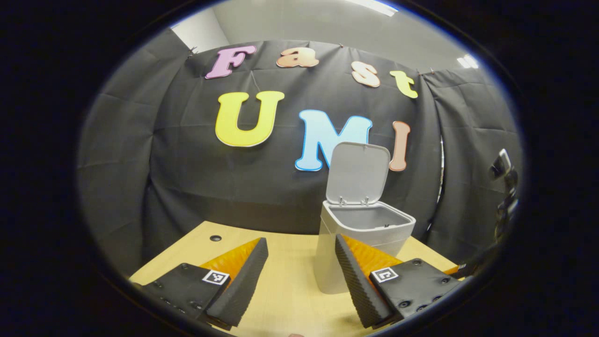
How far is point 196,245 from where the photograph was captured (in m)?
0.474

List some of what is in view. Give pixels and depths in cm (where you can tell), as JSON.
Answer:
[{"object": "lid", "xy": [358, 173], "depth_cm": 45.0}, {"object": "table", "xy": [285, 290]}, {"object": "bin", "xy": [362, 234], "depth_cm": 24.9}]

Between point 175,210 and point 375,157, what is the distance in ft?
3.832

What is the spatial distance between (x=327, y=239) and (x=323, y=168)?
429 millimetres

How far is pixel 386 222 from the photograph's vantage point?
38.3 centimetres

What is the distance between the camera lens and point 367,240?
252 mm

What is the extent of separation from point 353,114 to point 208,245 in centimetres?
101.1

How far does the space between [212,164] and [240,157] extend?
0.551 ft

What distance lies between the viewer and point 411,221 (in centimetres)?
28.3

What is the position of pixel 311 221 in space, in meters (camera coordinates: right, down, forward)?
(0.068, 0.283, 0.743)

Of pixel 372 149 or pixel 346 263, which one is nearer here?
pixel 346 263

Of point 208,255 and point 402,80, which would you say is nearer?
point 208,255

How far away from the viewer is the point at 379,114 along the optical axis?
681mm

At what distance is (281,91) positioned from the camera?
2.200 ft

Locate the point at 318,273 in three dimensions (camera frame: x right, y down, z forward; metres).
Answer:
(0.064, 0.360, 0.371)

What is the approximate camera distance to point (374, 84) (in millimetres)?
672

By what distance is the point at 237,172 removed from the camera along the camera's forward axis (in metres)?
0.699

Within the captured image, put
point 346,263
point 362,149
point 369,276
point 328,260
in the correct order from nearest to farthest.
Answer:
1. point 369,276
2. point 346,263
3. point 328,260
4. point 362,149
